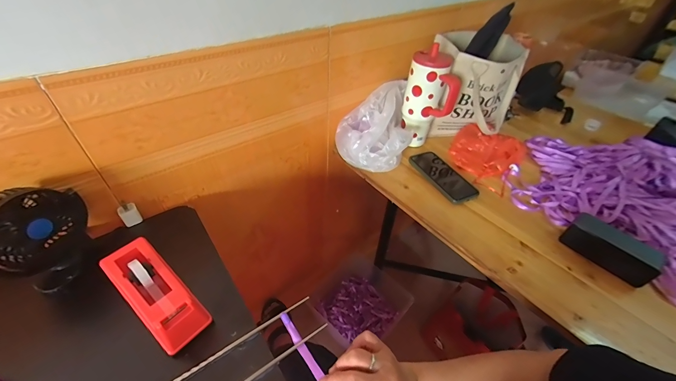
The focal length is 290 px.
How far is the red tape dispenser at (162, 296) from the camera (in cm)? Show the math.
Opposite edges: (119, 248), (192, 339)
Actual span ~ 15.6 cm
Apparent span = sqrt((192 - 119)**2 + (339 - 248)**2) = 117 px
Depth = focal length * actual span / apparent span = 290 * 15.6 / 117 = 38.7 cm
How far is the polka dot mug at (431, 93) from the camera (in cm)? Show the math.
Opposite edges: (438, 42), (414, 147)
Actual span ~ 24.8 cm
Apparent span = sqrt((438 - 414)**2 + (147 - 42)**2) = 108 px
Depth = focal length * actual span / apparent span = 290 * 24.8 / 108 = 66.6 cm
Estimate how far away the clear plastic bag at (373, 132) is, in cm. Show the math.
Opposite edges: (384, 83), (384, 172)
Actual span ~ 20.6 cm
Apparent span = 172 - 83 = 89 px
Depth = focal length * actual span / apparent span = 290 * 20.6 / 89 = 67.1 cm
